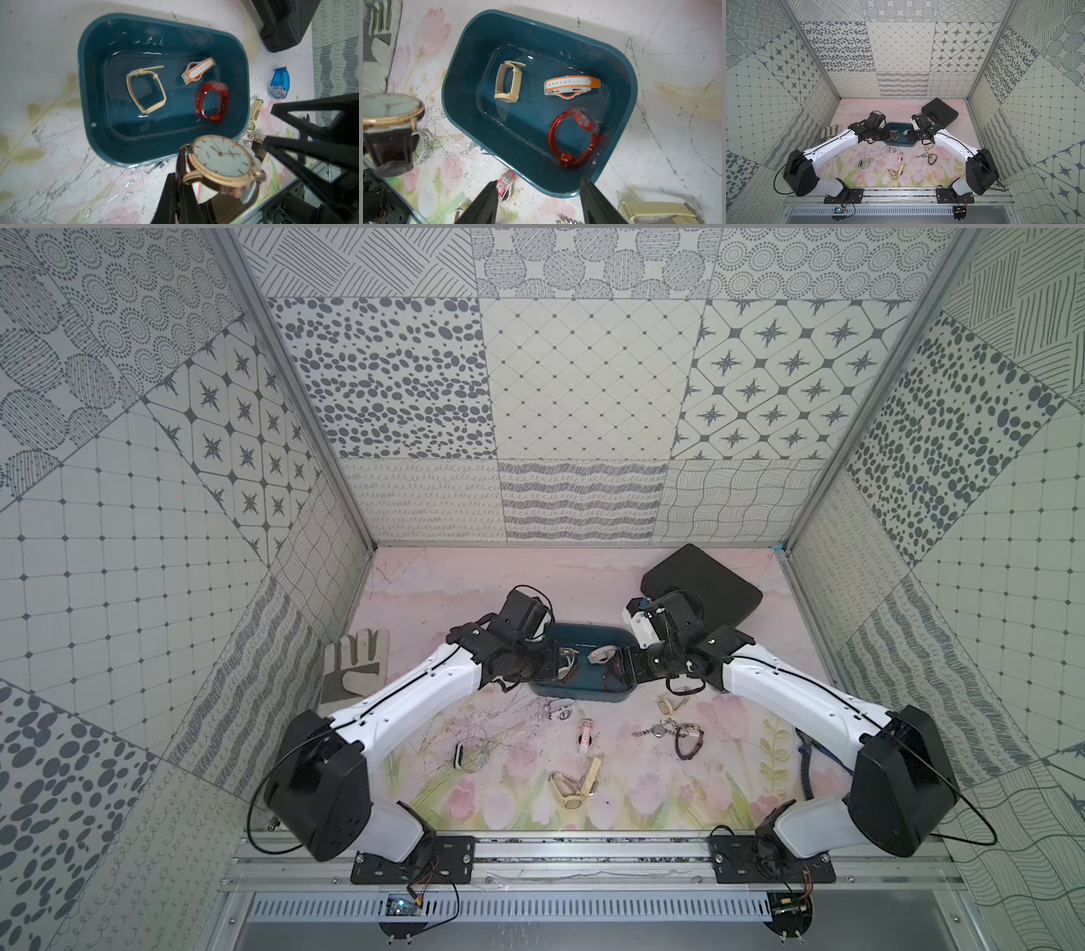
- what is distance between point (567, 151) and the storage box at (460, 79)
Use cm. Digits only.
= 20.4
- what is distance between point (649, 208) and point (622, 8)
Use cm. Digits only.
= 24.4
- what is distance between point (609, 38) and point (586, 115)
Use cm. Digits only.
= 11.6
- what is distance between point (493, 174) and point (432, 139)
Use cm. Digits only.
= 17.4
- Does the camera see point (493, 174) from a shorter distance than point (567, 151)? Answer yes or no.
= no
- How far back from the lens is the storage box at (460, 79)? Use cm. Digits only.
= 22.4
